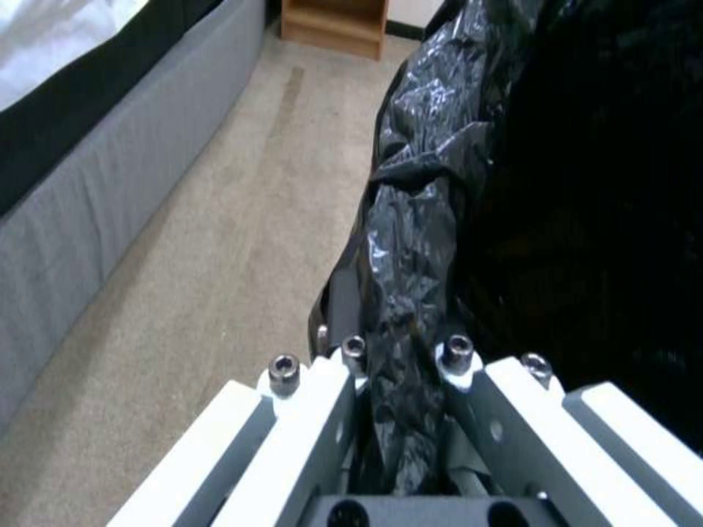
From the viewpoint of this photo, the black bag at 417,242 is 10.9 cm away.
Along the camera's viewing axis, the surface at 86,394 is 46.1 cm out.
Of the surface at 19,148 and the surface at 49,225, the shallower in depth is the surface at 19,148.
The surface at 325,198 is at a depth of 81.9 cm.
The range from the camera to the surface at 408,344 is 9.7 cm.
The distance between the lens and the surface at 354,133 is 103.0 cm.
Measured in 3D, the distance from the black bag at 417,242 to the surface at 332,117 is 101.5 cm.
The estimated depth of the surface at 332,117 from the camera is 107.1 cm.
